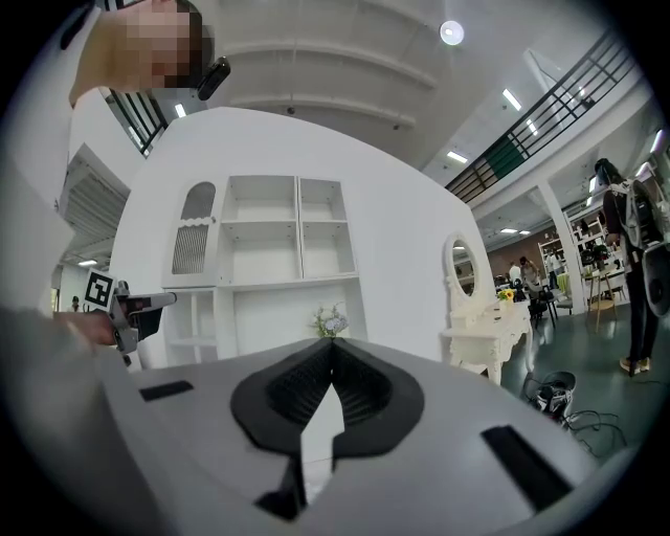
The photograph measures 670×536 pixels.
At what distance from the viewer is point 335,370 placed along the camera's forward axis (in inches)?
3.97

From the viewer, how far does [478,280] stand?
130.4cm

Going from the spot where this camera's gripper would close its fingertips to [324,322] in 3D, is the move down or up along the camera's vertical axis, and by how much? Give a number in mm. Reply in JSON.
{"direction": "down", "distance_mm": 238}

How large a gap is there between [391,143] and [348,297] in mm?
4928

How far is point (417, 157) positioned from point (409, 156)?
0.27m

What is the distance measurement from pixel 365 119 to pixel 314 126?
366.8 centimetres

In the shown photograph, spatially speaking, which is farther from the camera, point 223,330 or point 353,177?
point 353,177

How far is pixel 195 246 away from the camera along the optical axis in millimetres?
611

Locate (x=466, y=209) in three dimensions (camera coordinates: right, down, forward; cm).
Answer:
(175.1, -70.5, 168.3)

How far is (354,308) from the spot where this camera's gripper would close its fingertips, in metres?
0.81

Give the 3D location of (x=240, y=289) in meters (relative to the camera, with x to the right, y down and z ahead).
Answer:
(-0.497, 0.140, 0.757)

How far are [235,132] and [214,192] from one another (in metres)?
1.03

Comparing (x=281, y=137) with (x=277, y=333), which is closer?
(x=277, y=333)

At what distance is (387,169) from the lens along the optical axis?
1446mm

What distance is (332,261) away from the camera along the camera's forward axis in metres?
1.05

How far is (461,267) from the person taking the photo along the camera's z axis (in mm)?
1427

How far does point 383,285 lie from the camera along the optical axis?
3.537 ft

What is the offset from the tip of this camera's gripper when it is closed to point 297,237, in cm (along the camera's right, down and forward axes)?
(-17.8, -18.4, 67.4)

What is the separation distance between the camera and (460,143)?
10.323 feet

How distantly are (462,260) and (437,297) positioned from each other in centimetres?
68.1

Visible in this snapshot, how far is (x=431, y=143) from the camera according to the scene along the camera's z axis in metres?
3.56

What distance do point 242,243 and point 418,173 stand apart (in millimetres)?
1940

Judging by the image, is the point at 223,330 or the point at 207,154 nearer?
the point at 223,330

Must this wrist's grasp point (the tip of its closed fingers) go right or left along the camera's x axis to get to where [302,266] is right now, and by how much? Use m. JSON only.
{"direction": "left", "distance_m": 0.148}

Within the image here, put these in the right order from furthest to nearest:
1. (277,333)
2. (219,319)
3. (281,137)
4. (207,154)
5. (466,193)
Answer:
(466,193) > (281,137) > (207,154) > (277,333) > (219,319)

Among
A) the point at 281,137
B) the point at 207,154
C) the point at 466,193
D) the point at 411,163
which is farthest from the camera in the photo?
the point at 411,163

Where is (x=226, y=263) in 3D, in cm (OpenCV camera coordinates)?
(-58.1, 0.2, 75.6)
